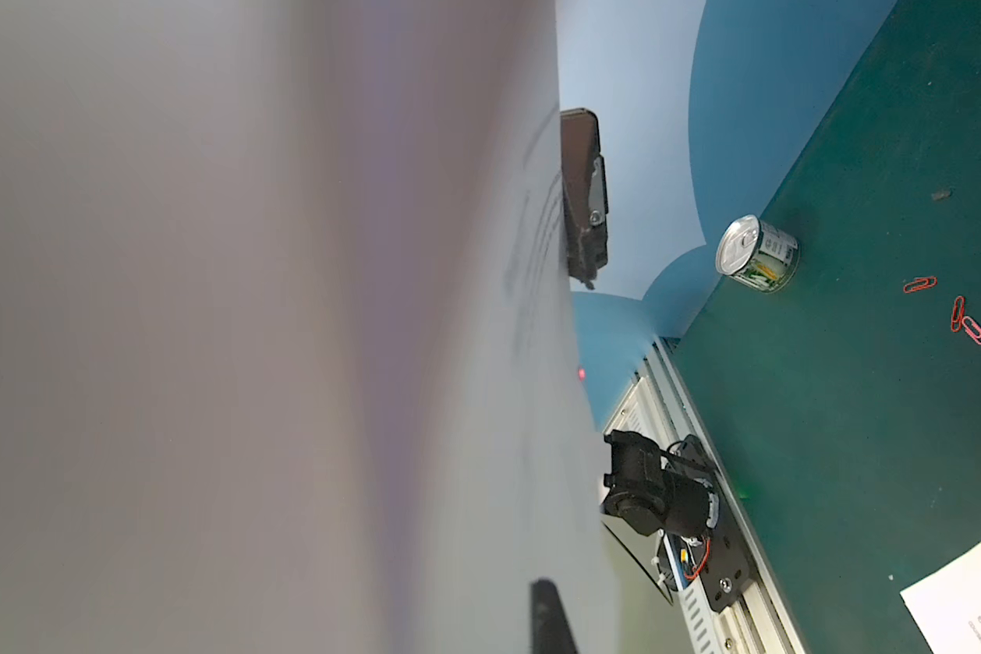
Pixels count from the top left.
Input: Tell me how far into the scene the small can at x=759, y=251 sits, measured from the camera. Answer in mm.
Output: 622
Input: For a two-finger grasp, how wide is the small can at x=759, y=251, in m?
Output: 0.093
